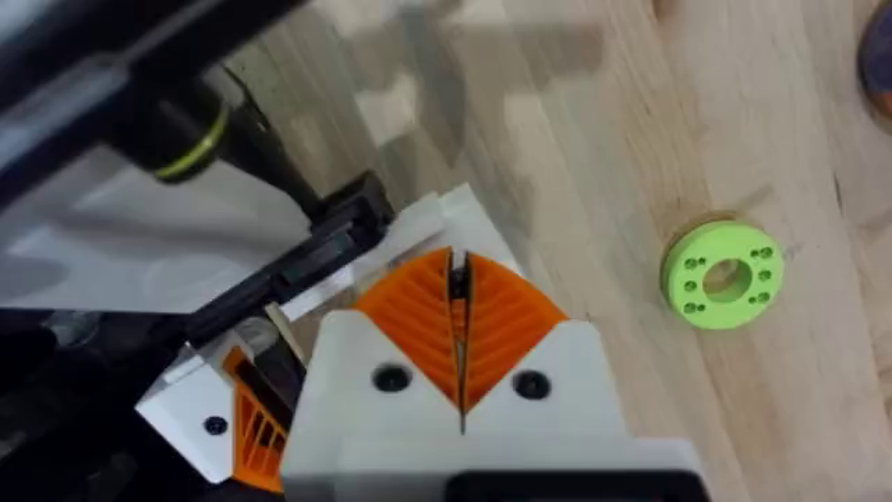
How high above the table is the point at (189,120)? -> 29.8 cm
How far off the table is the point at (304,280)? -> 20.4 cm
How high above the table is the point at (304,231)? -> 20.4 cm
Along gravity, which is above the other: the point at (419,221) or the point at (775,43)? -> The point at (419,221)
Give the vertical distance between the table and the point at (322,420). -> 30.7 cm
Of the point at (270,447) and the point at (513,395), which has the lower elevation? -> The point at (270,447)
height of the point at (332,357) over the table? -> 29.1 cm
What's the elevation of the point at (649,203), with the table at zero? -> 0.0 cm
